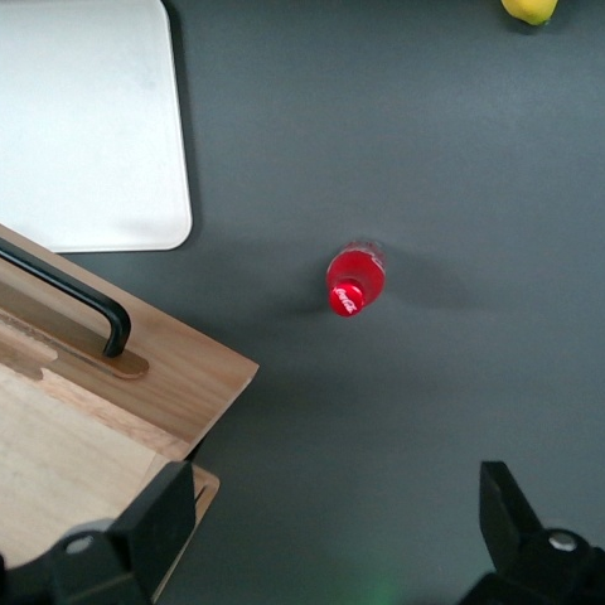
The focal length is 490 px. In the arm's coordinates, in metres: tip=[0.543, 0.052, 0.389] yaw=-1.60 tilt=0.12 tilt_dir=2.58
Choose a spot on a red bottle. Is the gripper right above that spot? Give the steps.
Red bottle: pixel (354, 279)
Going straight down, the gripper lands at: (368, 300)
Offset right in the image ~ -0.012 m
Offset up in the image ~ 0.018 m
Image right, in the arm's axes = (cos(yaw), sin(yaw)) = (cos(-1.60), sin(-1.60)) = (-0.029, -1.000)
Image up, in the arm's axes = (-sin(yaw), cos(yaw)) = (1.000, -0.029)
Move = offset right * image right + offset up * image up = -0.012 * (-0.029, -1.000) + 0.018 * (1.000, -0.029) = (0.018, 0.011) m
Target = tip + move = (0.543, 0.052) + (0.018, 0.011) = (0.561, 0.063) m
Distance to move = sqrt(0.018**2 + 0.011**2) = 0.021 m
Lined up (within 0.02 m)? 0.021 >= 0.02, so no
